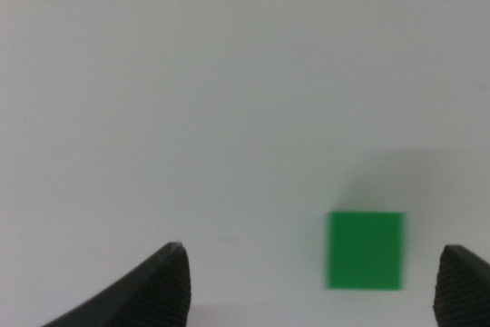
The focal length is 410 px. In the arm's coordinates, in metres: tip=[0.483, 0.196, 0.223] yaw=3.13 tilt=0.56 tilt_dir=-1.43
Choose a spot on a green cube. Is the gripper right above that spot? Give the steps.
Green cube: at (365, 250)
Spot straight below the gripper: (325, 255)
Gap right in the picture ~ 0.027 m
Gap up in the picture ~ 0.004 m
Picture right, in the arm's axes = (cos(yaw), sin(yaw)) = (cos(3.13), sin(3.13)) = (-1.000, 0.012)
Picture up, in the arm's axes = (-sin(yaw), cos(yaw)) = (-0.012, -1.000)
Move = gap right * picture right + gap up * picture up = 0.027 * (-1.000, 0.012) + 0.004 * (-0.012, -1.000) = (-0.027, -0.004) m
Target = tip + move = (0.483, 0.196) + (-0.027, -0.004) = (0.456, 0.192) m
Distance to move = sqrt((-0.027)**2 + (-0.004)**2) = 0.027 m
Lined up (within 0.02 m)? 0.027 >= 0.02, so no
